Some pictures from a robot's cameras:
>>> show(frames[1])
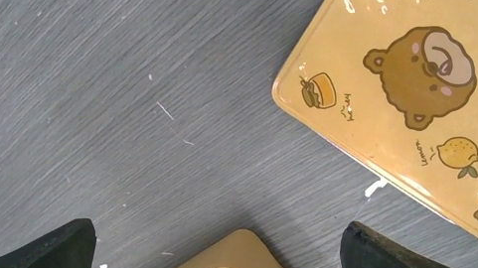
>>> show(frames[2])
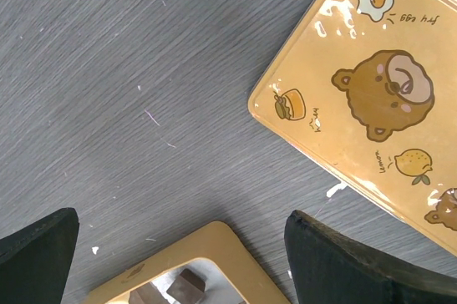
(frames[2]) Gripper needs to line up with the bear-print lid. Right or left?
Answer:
right
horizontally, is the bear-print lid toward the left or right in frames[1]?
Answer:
right
